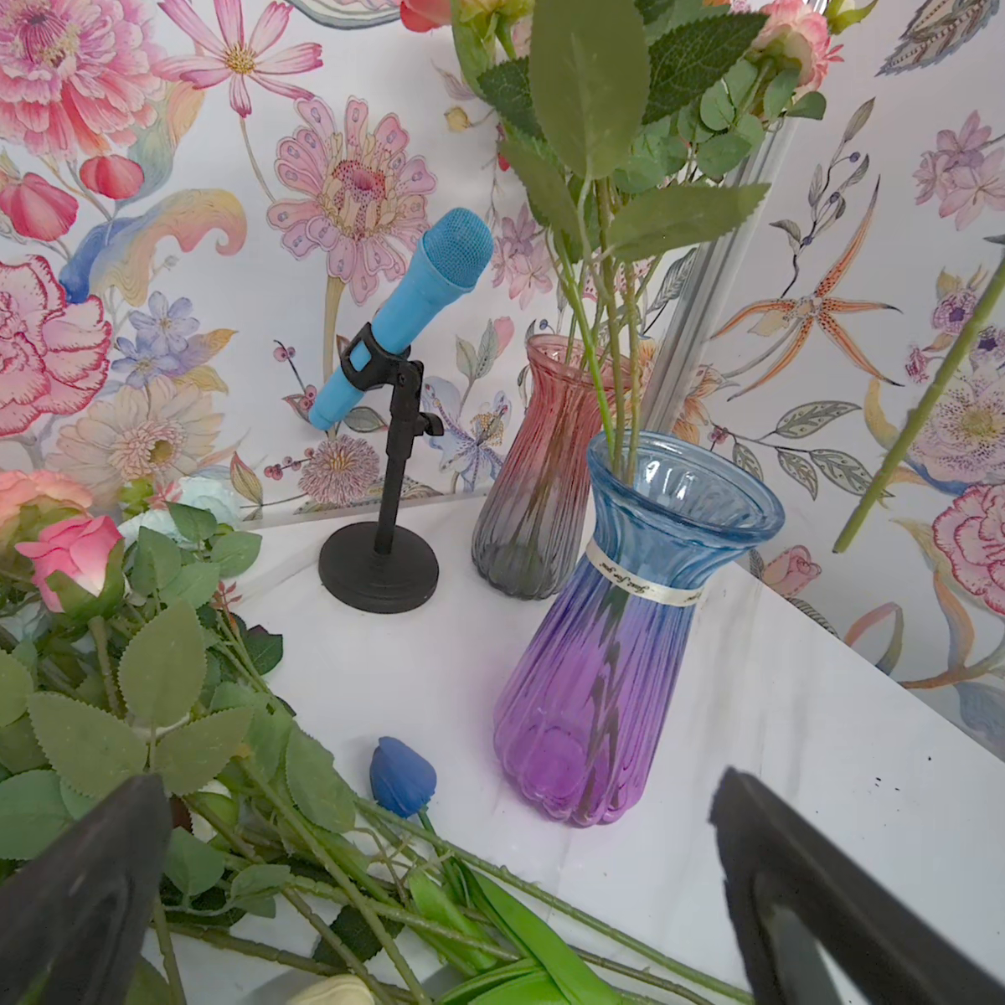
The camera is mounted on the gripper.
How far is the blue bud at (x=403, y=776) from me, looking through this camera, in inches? Close to 12.9 in.
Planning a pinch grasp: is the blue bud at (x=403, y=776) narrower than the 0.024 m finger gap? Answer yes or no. no
